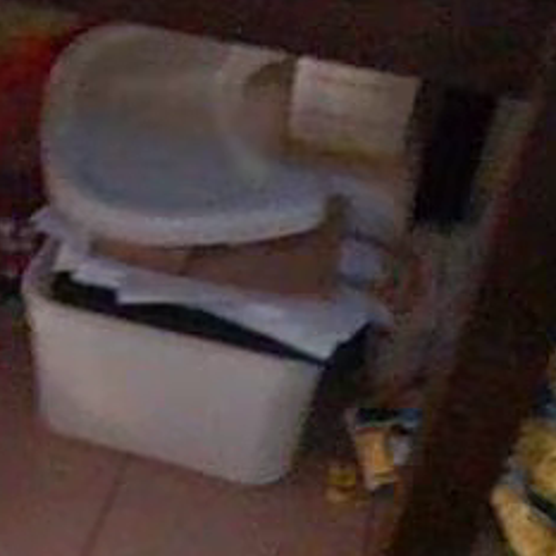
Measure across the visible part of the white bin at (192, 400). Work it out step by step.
Real span ≈ 28.5 cm
Edges: (32, 326), (294, 448)
Span in pixels = √((294 − 32)² + (448 − 326)²) = 289 px
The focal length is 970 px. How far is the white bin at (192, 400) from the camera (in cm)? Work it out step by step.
Distance = focal length × real span ÷ span in pixels = 970 × 28.5 ÷ 289 = 95.7 cm
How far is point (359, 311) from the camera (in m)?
0.89
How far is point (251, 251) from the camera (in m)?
0.93
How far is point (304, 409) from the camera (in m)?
0.93
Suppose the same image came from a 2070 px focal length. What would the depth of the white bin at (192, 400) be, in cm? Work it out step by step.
Distance = focal length × real span ÷ span in pixels = 2070 × 28.5 ÷ 289 = 204.1 cm
